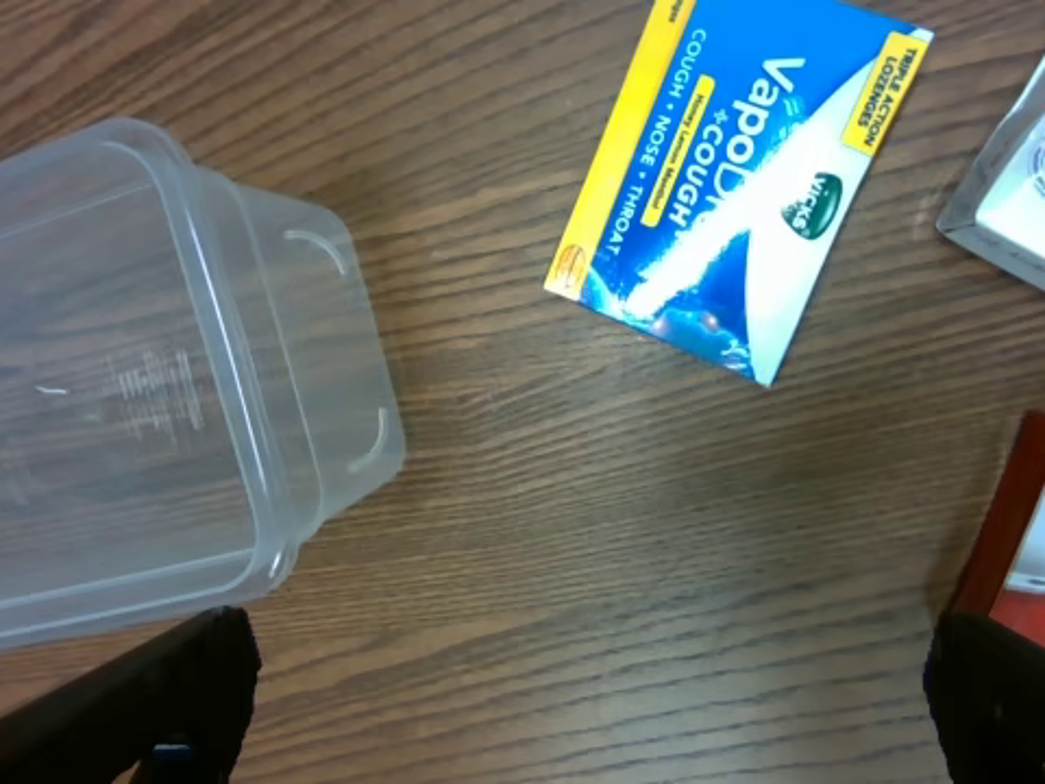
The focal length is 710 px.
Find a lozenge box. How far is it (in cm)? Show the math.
Pixel: (769, 79)
Edges: (616, 107), (847, 208)
Size in pixels = sqrt((847 - 616)^2 + (208 - 107)^2) = 252 px
Real size: about 7.7 cm
Distance from the camera = focal length * real size / size in pixels = 710 * 7.7 / 252 = 21.7 cm
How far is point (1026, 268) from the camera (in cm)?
20.8
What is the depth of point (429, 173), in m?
0.267
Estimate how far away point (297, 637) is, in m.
0.308
